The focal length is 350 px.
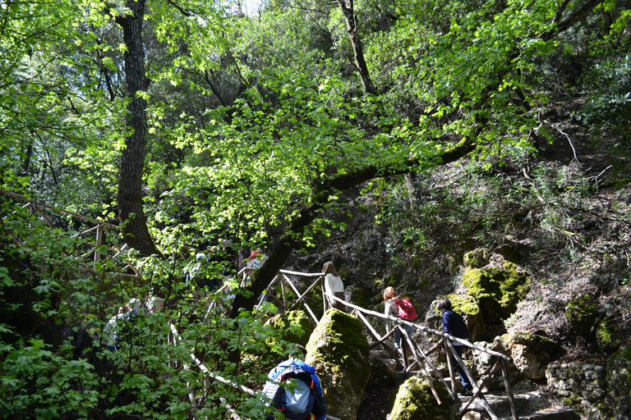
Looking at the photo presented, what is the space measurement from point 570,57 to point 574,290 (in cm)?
914

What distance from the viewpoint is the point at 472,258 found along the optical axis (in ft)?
28.9

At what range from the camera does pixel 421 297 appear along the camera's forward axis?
915cm

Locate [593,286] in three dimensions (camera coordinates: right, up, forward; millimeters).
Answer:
(5109, -1411, 6508)

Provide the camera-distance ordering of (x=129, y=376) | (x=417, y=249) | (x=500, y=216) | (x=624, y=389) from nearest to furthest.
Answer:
1. (x=129, y=376)
2. (x=624, y=389)
3. (x=500, y=216)
4. (x=417, y=249)

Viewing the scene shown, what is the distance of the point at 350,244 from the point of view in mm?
12438

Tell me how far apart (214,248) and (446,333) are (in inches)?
133

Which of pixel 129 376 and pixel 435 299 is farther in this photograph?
pixel 435 299

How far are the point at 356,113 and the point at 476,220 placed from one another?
454 centimetres

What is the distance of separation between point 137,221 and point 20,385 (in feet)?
14.1

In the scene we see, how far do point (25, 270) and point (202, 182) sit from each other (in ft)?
8.84

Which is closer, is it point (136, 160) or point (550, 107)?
point (136, 160)

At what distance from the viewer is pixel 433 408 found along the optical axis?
14.6 ft

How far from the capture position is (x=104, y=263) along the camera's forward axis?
315 centimetres

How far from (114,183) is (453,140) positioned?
12812 mm

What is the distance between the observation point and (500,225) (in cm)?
862

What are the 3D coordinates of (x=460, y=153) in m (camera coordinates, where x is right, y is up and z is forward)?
(2.79, 1.08, 6.80)

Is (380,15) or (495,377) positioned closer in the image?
(495,377)

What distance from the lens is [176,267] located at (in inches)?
152

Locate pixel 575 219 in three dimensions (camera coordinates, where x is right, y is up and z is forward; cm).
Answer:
(541, -20, 738)

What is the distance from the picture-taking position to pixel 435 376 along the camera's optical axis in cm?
499

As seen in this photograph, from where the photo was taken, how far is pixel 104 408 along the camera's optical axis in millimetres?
3074

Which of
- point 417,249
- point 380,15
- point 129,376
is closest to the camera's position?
point 129,376
